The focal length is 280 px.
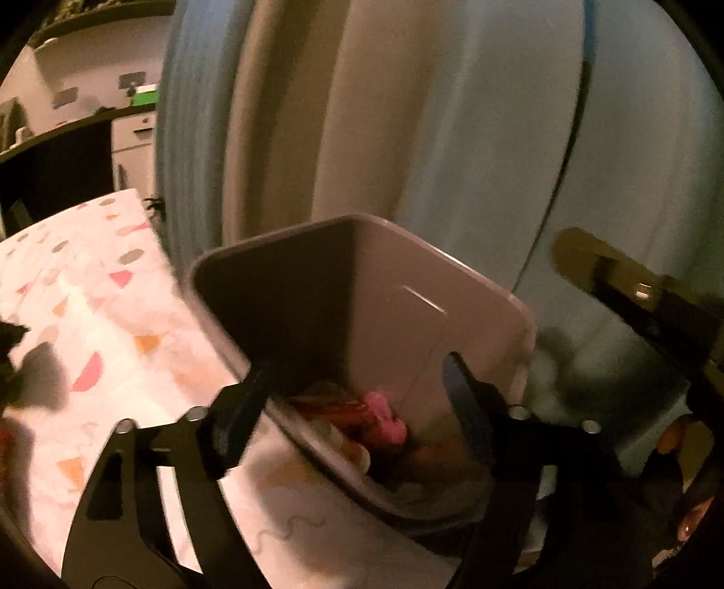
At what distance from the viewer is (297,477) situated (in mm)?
120

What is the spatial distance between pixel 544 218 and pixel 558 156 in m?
0.06

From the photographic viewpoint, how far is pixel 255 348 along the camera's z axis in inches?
10.61

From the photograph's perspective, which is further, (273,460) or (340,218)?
(340,218)

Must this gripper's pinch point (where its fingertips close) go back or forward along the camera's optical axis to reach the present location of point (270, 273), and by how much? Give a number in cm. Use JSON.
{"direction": "forward", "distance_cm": 11.8}

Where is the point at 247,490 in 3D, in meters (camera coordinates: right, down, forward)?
(-0.058, 0.105, 0.107)

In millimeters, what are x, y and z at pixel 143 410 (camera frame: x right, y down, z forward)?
(-134, 75, 120)

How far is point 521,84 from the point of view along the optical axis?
0.17m

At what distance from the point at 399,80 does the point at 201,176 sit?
0.39 m

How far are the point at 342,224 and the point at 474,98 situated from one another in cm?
20.1

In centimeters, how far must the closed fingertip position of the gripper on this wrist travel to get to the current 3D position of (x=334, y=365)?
32.6

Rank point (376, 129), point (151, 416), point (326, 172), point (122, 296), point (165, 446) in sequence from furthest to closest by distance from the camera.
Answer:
point (326, 172) > point (376, 129) > point (122, 296) > point (151, 416) > point (165, 446)

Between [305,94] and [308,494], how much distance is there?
0.40 m

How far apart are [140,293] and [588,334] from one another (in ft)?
1.38

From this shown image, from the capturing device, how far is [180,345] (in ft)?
0.55

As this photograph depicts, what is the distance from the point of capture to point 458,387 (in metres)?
0.09

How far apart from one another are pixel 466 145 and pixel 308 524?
0.33 meters

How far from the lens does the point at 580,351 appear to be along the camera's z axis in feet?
0.66

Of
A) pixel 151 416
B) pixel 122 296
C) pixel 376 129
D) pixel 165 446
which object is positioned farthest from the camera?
pixel 376 129

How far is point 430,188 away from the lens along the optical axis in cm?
28.9

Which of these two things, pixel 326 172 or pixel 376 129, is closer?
pixel 376 129

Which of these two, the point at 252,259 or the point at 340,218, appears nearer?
the point at 252,259

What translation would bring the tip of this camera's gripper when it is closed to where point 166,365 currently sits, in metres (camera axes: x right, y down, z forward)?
(-0.131, 0.017, 0.019)

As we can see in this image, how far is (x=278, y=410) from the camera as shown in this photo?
0.11 m

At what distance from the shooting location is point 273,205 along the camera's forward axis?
373 millimetres

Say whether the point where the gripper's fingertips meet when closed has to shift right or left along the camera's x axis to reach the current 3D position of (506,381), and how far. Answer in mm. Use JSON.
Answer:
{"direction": "right", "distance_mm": 110}

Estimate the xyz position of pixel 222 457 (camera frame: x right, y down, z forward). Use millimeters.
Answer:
(-41, 50, 64)
